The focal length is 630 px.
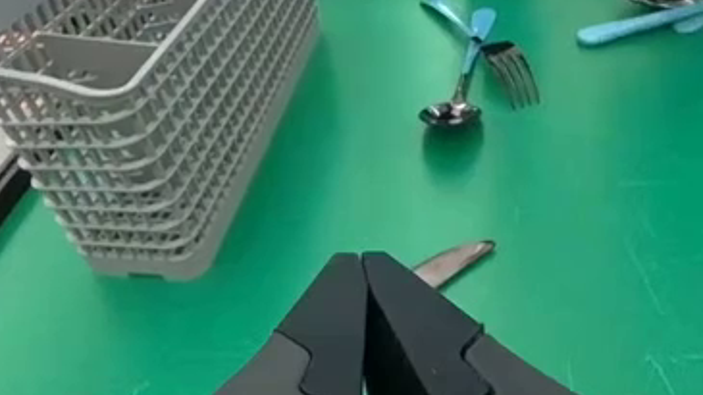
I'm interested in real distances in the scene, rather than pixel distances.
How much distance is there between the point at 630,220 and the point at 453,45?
22.9 cm

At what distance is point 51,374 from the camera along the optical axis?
33.5 centimetres

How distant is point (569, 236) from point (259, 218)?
18.6 cm

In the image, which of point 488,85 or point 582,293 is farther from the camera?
point 488,85

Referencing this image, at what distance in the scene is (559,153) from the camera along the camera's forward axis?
1.317 feet

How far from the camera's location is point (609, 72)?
455mm

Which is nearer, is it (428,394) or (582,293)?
(428,394)

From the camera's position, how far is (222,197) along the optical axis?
39.0 cm

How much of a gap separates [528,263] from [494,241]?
0.073 feet

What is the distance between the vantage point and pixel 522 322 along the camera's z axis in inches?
12.40

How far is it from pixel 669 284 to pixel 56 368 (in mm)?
324

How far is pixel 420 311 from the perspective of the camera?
8.1cm

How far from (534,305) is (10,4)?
318 mm

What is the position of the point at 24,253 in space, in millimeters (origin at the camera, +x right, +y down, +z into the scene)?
(-225, 38, 415)

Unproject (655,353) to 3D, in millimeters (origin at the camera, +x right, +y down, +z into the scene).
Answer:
(137, 70, 292)

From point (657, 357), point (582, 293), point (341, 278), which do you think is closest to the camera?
point (341, 278)

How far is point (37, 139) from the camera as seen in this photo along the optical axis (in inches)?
12.25

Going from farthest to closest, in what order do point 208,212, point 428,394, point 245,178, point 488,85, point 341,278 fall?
point 488,85 > point 245,178 > point 208,212 > point 341,278 > point 428,394

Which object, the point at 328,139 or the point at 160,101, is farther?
the point at 328,139

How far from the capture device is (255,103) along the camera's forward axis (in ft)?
1.424

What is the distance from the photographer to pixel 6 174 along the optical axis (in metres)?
0.467

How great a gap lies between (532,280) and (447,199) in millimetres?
77

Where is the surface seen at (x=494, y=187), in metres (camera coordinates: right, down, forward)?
(0.086, -0.006, 0.388)
